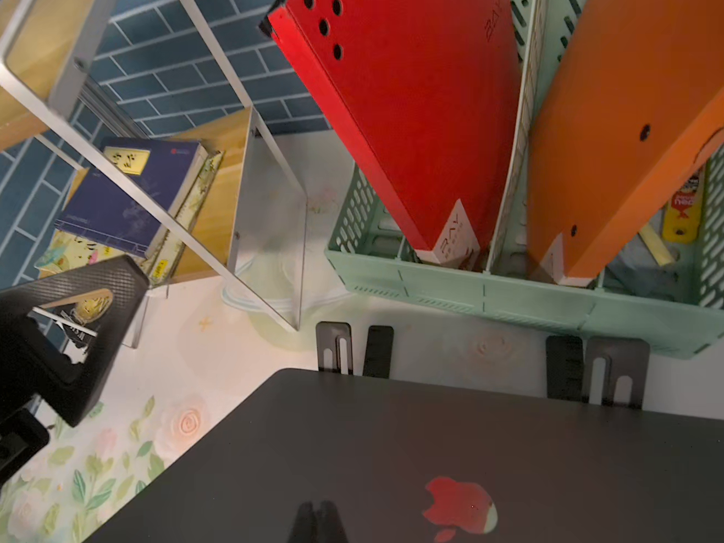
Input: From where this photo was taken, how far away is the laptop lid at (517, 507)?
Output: Its depth is about 168 millimetres.
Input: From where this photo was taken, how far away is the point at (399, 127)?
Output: Its depth is about 282 millimetres.
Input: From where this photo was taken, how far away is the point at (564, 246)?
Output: Its depth is about 316 millimetres.
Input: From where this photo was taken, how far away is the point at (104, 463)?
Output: Its depth is about 451 millimetres.
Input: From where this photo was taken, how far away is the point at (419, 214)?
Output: Its depth is about 321 millimetres.
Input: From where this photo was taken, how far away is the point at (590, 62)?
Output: Its depth is about 335 millimetres.
